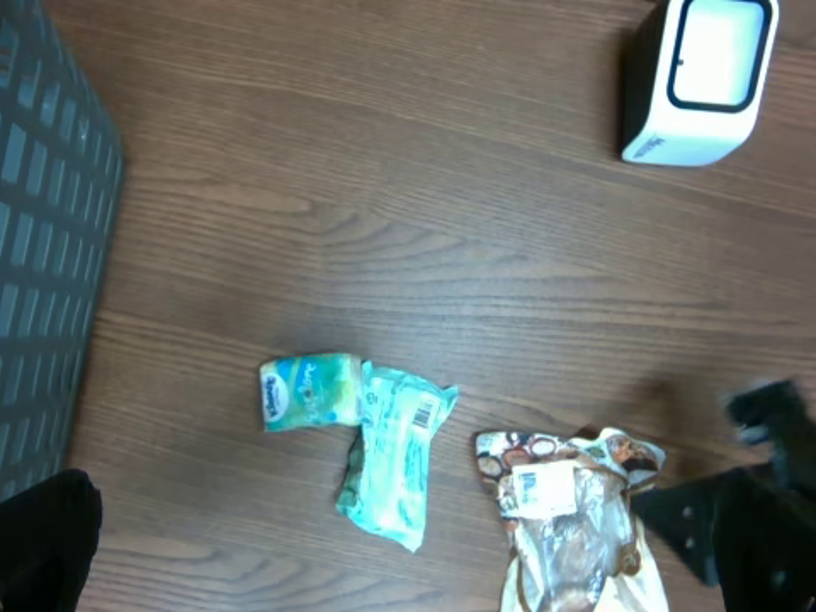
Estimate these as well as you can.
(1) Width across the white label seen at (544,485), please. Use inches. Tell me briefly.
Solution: To grasp the white label seen at (544,485), the gripper must open about 1.8in.
